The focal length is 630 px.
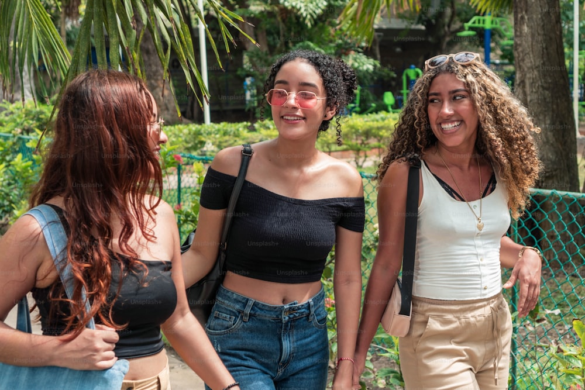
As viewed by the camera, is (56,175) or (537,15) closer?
(56,175)

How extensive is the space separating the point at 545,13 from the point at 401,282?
3964mm

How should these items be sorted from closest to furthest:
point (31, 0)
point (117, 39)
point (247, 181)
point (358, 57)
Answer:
1. point (247, 181)
2. point (117, 39)
3. point (31, 0)
4. point (358, 57)

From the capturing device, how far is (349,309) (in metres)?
2.31

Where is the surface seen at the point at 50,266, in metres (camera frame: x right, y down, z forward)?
(-0.59, 0.17, 1.53)

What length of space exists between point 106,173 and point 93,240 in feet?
0.57

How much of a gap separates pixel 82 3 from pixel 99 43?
14853 mm

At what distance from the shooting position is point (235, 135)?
1190 cm

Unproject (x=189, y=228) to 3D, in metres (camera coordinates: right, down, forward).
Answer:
(-0.78, 0.26, 4.79)

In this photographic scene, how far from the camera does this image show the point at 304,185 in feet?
7.29

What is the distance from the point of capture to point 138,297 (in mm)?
1652

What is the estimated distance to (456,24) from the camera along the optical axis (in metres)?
24.2

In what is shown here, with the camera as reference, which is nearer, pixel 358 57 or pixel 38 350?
pixel 38 350

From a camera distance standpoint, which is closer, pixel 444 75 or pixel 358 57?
pixel 444 75

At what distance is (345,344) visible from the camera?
224 centimetres

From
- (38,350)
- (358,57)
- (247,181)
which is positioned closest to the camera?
(38,350)

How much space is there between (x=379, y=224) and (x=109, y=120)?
1.11 m

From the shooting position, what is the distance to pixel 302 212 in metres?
2.16

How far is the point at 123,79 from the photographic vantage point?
1.69 metres

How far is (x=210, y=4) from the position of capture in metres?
2.96

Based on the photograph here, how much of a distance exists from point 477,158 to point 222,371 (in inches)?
48.1

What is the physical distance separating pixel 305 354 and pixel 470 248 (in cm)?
69

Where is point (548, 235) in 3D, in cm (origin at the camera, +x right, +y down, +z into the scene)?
(219, 35, 541)
